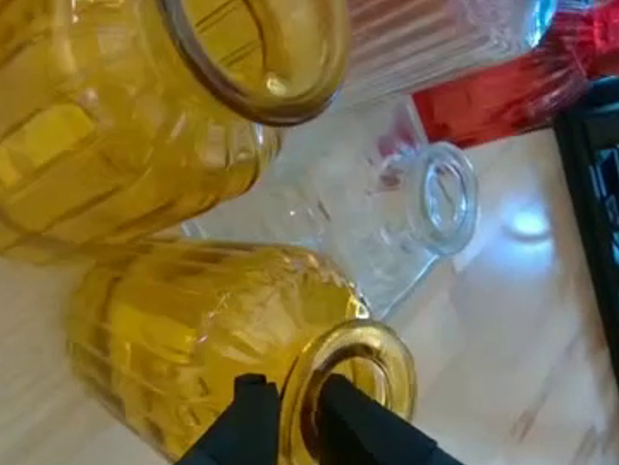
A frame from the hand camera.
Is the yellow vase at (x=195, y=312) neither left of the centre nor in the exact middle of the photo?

no

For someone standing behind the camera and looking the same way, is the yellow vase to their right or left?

left

